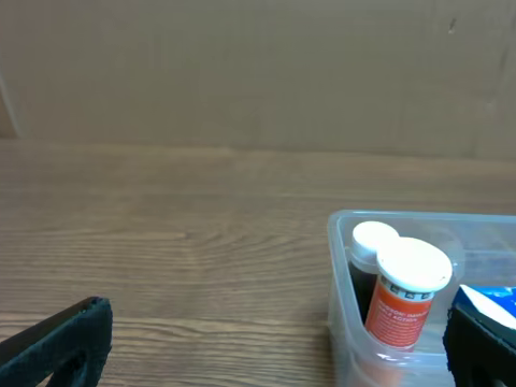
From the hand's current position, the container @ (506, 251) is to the right.
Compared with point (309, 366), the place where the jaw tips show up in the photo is higher.
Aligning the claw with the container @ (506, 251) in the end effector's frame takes 188 mm right and 94 mm down.
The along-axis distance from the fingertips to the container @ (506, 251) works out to 163 mm.
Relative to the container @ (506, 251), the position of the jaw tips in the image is lower.
